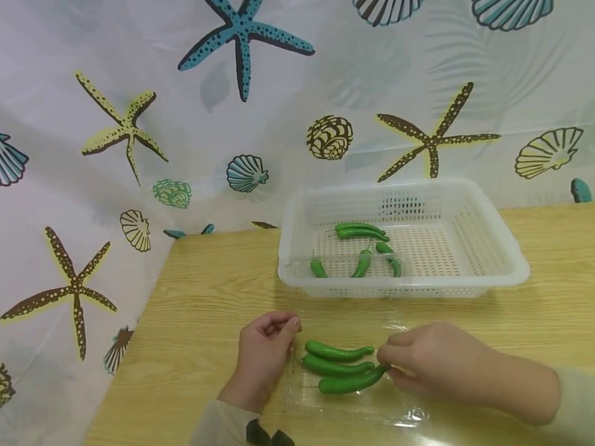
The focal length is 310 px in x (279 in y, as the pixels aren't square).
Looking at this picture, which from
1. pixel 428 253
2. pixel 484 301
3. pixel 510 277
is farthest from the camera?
pixel 428 253

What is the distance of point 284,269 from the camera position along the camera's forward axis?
0.53m

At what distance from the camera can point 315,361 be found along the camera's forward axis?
47.2cm

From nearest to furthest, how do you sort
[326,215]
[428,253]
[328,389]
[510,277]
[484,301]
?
[328,389] < [510,277] < [484,301] < [428,253] < [326,215]

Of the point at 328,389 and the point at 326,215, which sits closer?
the point at 328,389

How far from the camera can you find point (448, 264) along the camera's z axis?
1.938ft

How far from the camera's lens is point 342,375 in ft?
1.50

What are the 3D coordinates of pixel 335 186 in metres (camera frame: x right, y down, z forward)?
(0.077, -0.083, 0.653)

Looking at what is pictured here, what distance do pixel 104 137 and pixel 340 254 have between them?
0.48 metres

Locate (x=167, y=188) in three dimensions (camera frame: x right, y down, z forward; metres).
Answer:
(-0.278, -0.082, 0.638)

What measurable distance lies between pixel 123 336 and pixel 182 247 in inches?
10.51

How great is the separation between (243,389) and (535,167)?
2.100 feet

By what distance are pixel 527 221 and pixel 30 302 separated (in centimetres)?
83.6

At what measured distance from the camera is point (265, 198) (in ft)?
2.19

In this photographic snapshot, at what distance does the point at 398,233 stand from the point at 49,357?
0.63 meters

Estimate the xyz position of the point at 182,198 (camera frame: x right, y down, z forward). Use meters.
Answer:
(-0.254, -0.061, 0.665)

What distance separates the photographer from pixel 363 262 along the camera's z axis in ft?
1.97

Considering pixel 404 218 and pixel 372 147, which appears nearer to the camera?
pixel 372 147

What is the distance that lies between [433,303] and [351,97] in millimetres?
396

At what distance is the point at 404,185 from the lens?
2.119ft

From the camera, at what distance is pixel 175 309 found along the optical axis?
59.2 centimetres

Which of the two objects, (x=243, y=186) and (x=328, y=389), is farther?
(x=243, y=186)

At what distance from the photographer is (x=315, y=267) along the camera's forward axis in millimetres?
609
